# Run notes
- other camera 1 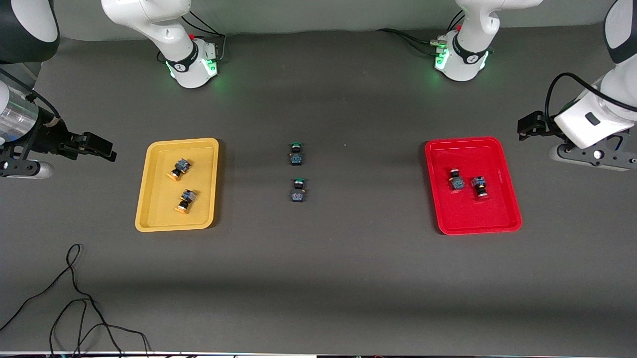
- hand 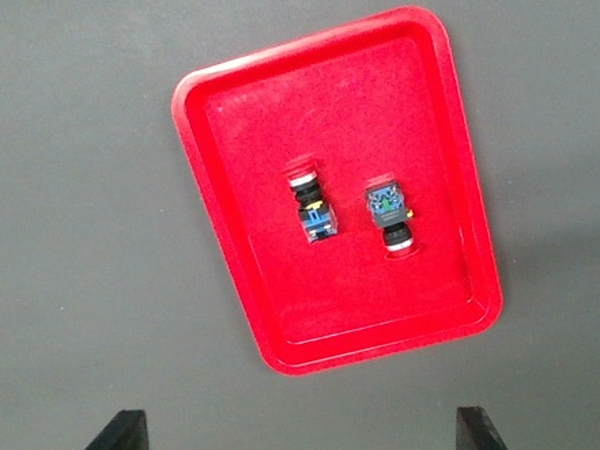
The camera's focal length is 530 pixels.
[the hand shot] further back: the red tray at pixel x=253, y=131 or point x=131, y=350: point x=131, y=350
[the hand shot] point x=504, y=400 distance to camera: 59.5cm
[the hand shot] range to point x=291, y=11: 50.2cm
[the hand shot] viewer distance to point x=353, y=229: 55.5cm
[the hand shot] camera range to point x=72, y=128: 55.3cm
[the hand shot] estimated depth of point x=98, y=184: 56.7cm
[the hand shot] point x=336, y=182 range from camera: 54.3cm
